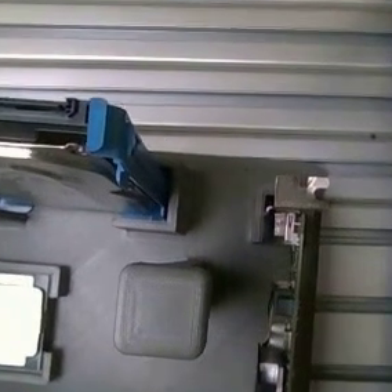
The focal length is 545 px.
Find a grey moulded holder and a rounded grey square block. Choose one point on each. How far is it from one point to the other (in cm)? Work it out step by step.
Grey moulded holder: pixel (211, 239), depth ≈ 30.9 cm
Rounded grey square block: pixel (163, 306), depth ≈ 16.8 cm
Difference in the image plane ≈ 1.8 cm
Depth difference = 30.9 − 16.8 = 14.1 cm
Straight-line distance = √(difference in the image plane² + depth difference²) = √(1.8² + 14.1²) = 14.2 cm
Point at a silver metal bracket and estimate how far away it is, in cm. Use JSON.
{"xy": [298, 191], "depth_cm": 19.0}
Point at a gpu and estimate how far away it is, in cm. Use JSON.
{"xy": [293, 293], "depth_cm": 23.8}
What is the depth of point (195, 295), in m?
0.168
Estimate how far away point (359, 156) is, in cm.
31.5
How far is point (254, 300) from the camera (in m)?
0.305
